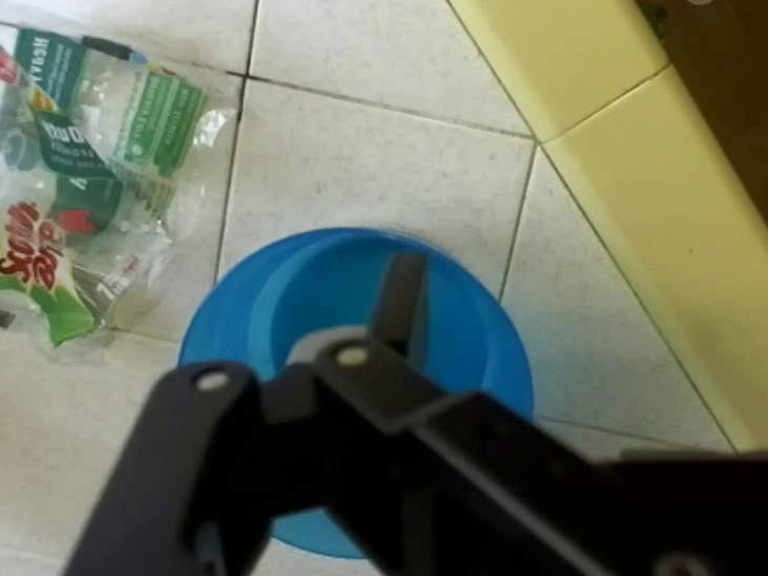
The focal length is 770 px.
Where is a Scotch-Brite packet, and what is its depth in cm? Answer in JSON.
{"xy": [83, 123], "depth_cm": 27.5}
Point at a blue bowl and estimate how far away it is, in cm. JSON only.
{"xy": [299, 289], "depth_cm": 29.6}
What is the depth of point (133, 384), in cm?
30.9
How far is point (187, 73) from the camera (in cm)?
28.1
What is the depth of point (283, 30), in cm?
27.8
